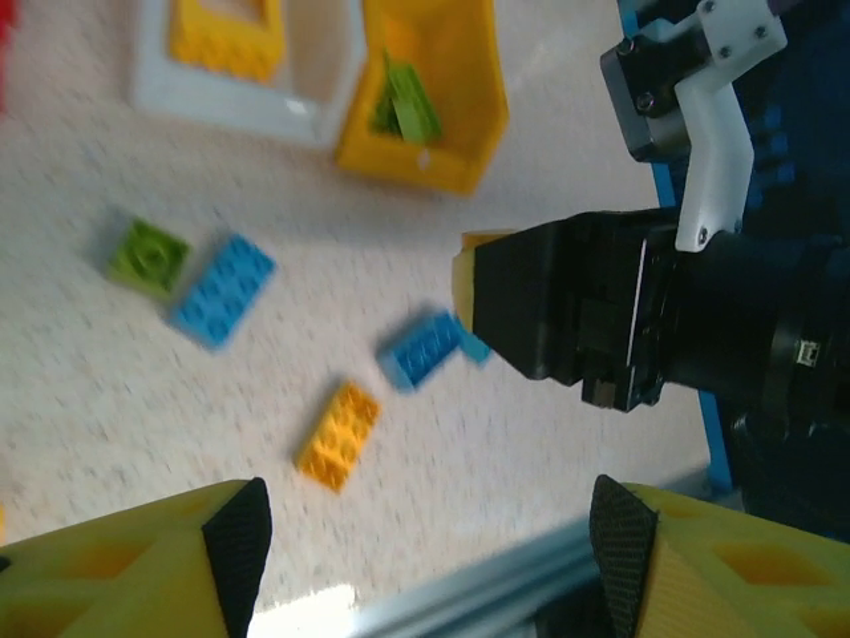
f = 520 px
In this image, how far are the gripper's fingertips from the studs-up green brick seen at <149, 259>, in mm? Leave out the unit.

239

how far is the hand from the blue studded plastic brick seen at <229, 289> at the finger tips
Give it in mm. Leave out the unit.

236

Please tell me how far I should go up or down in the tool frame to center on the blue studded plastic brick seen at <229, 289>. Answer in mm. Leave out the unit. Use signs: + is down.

46

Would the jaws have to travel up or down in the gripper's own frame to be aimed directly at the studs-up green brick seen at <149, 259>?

down

